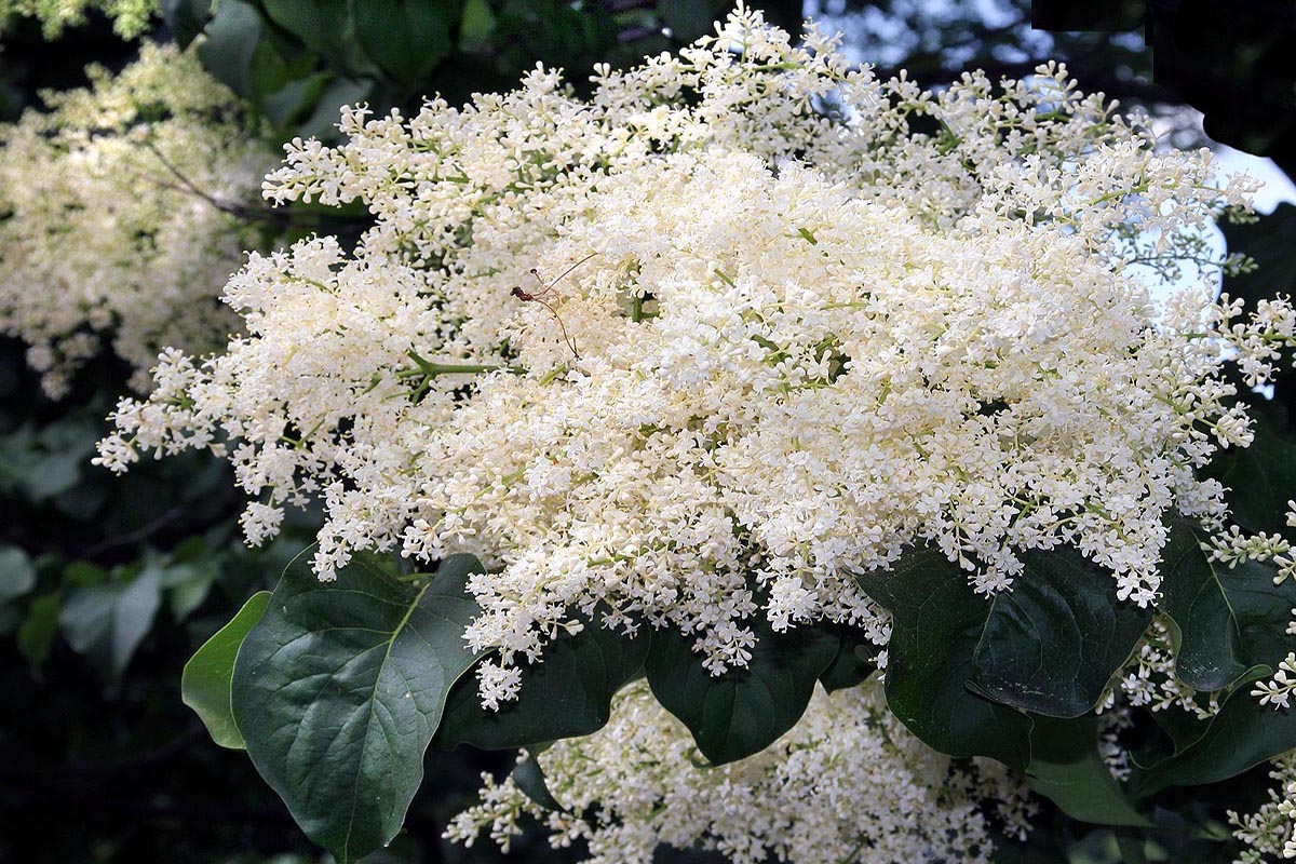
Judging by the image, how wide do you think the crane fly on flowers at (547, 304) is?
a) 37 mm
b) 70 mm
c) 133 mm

a) 37 mm

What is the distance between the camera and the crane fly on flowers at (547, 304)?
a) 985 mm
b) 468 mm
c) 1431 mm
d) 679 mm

d) 679 mm

